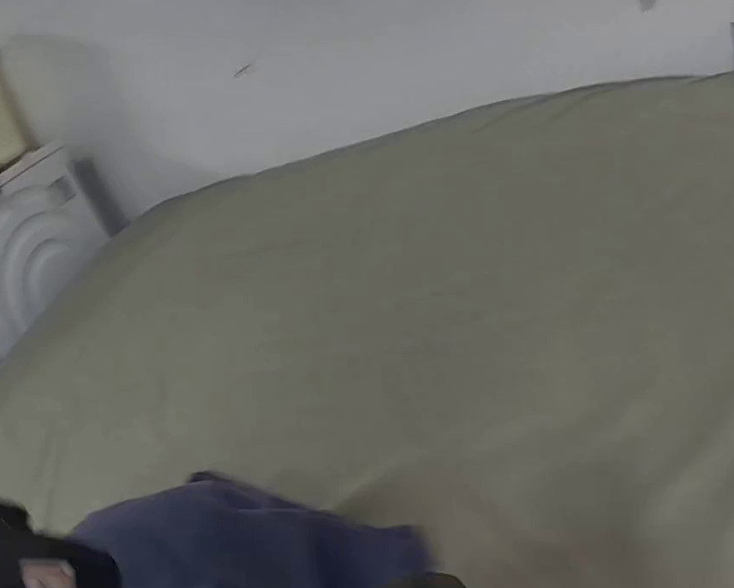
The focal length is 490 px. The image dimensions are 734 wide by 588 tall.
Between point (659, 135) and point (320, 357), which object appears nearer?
point (320, 357)

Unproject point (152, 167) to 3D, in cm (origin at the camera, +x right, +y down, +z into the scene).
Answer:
(-65.2, -39.5, 138.3)

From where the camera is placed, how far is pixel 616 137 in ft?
2.020

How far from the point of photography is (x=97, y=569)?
0.145 m

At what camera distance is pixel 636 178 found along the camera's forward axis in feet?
1.598

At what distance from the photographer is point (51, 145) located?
1217 millimetres

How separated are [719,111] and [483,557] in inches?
30.10

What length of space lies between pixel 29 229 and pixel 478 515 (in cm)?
133.1

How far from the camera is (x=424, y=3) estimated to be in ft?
3.280

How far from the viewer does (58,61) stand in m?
1.230

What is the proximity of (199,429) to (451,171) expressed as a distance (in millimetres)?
493

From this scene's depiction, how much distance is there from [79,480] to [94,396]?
0.471 feet

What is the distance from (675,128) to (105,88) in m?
1.436

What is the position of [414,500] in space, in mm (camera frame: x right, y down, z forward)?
(26, 116, 257)

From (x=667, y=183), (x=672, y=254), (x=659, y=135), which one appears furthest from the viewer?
(x=659, y=135)

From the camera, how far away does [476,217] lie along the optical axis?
528 mm

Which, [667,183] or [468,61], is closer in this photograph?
[667,183]

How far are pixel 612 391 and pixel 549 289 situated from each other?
12.4 centimetres

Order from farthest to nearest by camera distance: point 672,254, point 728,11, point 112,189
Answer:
point 112,189 → point 728,11 → point 672,254

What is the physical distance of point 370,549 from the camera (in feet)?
0.691

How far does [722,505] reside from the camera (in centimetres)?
17.9

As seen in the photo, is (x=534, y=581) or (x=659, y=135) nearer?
(x=534, y=581)

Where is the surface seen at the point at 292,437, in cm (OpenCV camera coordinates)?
(-5.5, 10.2, 33.8)
